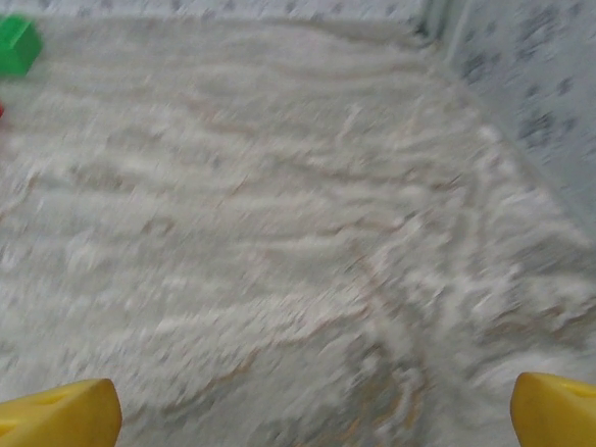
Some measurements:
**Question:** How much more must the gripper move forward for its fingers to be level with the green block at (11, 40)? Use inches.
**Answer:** 9.1 inches

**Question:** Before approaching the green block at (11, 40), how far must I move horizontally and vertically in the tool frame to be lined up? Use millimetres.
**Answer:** left by 202 millimetres / up by 83 millimetres

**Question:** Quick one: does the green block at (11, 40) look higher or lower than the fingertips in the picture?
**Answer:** higher

